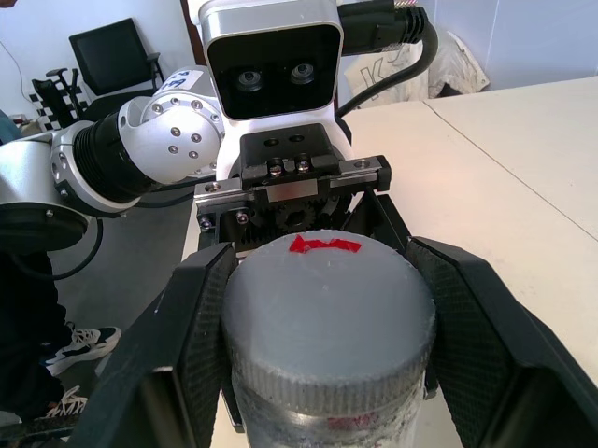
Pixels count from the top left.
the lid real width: 4.3 cm
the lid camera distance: 7.6 cm
